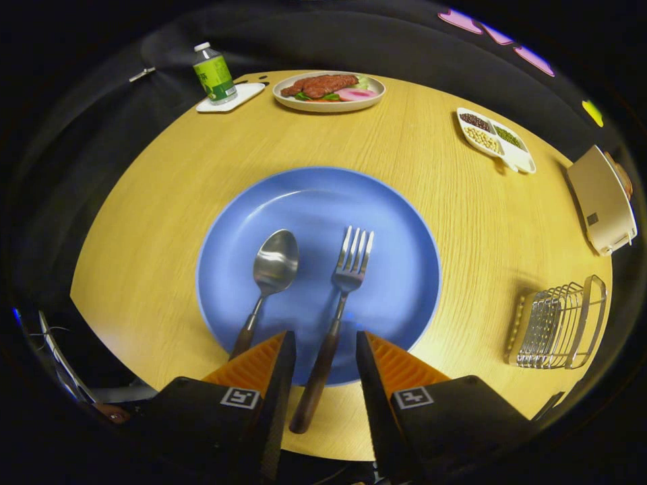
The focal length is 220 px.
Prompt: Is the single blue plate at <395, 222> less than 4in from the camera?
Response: No.

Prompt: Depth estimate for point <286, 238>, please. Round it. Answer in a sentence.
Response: Point <286, 238> sits about 8in away.

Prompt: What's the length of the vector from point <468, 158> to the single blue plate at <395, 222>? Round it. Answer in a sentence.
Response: I'd say 8in.

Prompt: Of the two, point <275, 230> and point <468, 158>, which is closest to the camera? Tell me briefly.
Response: Looks like point <275, 230>.

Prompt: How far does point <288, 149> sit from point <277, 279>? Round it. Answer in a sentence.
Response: It's about 8in.

